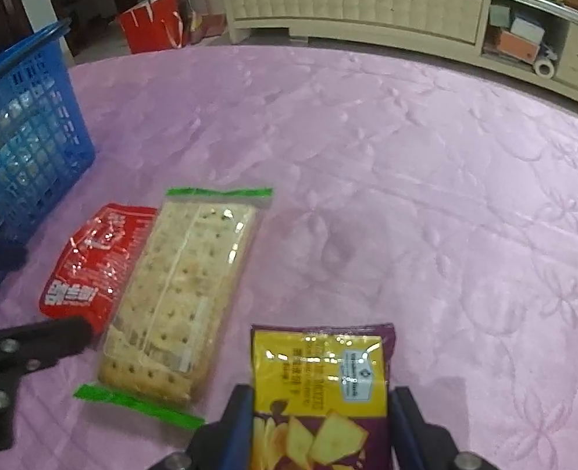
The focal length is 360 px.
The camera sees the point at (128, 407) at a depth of 12.8 cm.
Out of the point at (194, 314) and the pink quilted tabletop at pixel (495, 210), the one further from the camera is the pink quilted tabletop at pixel (495, 210).
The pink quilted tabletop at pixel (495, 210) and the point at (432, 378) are 11.1 cm apart.
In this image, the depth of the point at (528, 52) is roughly 100.7 cm.
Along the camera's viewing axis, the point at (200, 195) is 20.5 cm out.
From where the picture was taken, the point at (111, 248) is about 19.2 cm away.
